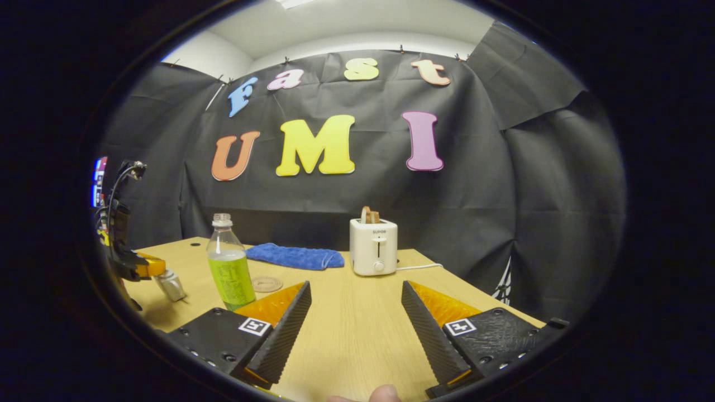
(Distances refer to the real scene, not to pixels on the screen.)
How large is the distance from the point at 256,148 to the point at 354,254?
745mm

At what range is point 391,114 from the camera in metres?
0.697

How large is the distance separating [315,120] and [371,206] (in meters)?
0.524

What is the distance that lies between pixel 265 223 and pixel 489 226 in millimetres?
981

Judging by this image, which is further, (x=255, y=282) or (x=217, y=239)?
(x=255, y=282)

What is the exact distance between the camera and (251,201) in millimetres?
725

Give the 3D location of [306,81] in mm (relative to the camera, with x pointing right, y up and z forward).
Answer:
(-302, 817, 773)

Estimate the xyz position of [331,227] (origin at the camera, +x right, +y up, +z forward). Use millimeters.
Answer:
(-109, -100, 704)

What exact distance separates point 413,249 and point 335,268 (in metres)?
0.347

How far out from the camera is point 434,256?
2.210ft

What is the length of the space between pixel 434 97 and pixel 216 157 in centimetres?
124.5

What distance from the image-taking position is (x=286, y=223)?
71.2cm

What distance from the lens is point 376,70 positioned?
2.445 feet

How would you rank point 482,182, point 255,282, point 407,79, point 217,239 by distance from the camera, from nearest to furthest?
point 217,239 < point 255,282 < point 482,182 < point 407,79

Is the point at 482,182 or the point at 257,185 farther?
the point at 257,185

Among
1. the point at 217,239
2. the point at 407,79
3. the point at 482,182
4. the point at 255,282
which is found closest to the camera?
the point at 217,239

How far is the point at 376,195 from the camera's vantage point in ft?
2.249

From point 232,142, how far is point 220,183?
0.904ft

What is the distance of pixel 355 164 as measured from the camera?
70.3 cm

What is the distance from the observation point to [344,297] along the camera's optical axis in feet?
1.151

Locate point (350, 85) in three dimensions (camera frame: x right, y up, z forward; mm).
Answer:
(-44, 721, 745)

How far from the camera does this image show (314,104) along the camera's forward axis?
75.1 cm
